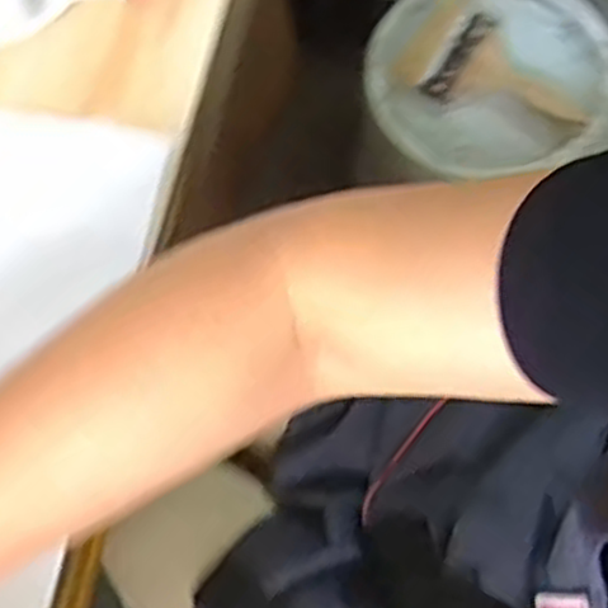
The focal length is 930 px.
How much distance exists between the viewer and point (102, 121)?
0.520m

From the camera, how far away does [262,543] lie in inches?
24.11

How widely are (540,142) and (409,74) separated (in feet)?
0.475

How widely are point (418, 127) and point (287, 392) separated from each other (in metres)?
0.622

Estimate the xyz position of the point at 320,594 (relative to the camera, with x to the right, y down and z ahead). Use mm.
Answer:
(11, 175, 574)

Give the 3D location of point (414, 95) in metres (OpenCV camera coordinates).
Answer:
(0.110, -0.207, 0.905)

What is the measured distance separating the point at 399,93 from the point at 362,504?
0.461 meters

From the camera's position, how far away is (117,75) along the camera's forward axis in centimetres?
53.0

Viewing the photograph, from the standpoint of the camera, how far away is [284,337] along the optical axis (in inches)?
12.64

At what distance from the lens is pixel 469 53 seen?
2.939 feet

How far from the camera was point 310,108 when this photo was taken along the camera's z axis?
5.213ft

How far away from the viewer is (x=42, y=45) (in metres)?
0.537

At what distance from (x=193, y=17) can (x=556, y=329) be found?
1.159 ft

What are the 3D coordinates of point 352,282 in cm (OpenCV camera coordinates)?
(1.6, -0.7, 30.1)

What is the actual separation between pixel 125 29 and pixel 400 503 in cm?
32.1

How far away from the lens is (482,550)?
49.2 centimetres

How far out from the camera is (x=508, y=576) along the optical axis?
483mm
